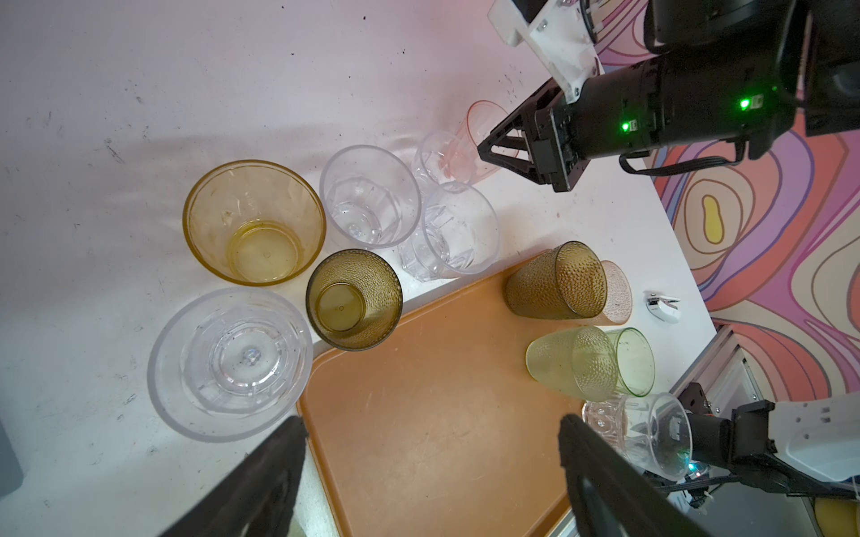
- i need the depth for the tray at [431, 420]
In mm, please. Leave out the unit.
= 310
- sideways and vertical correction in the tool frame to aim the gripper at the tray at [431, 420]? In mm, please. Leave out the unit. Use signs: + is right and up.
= +2, -186
